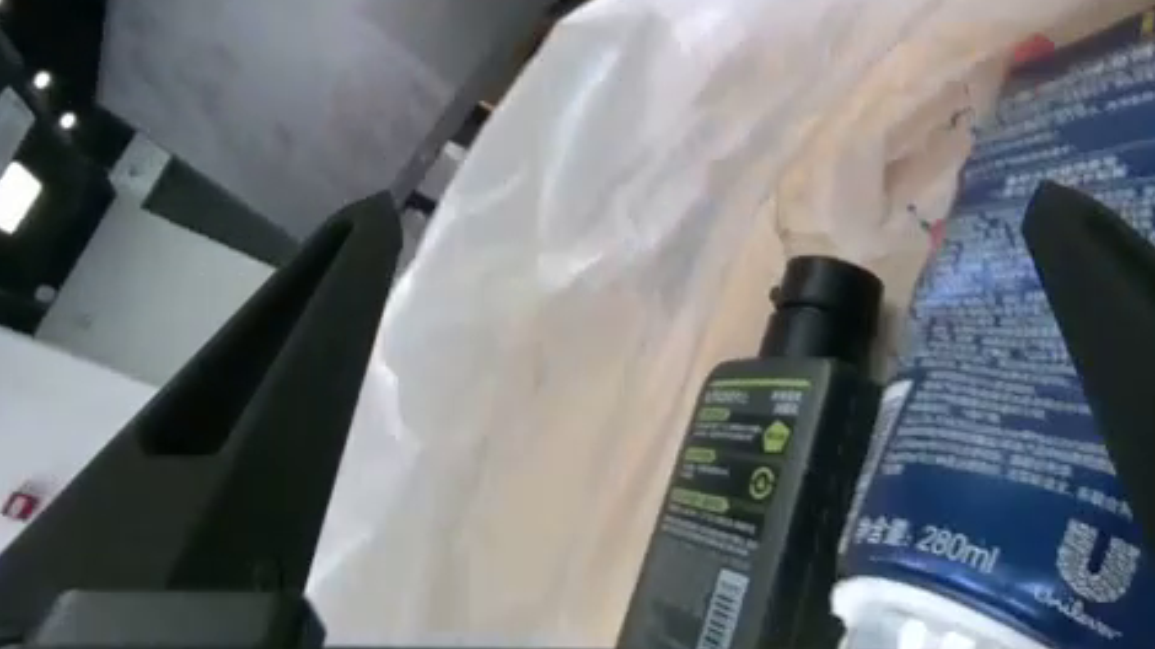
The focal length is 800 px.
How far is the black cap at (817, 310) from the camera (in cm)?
23.3
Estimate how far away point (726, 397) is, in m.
0.229
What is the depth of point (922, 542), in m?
0.138
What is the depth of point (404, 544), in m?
0.208
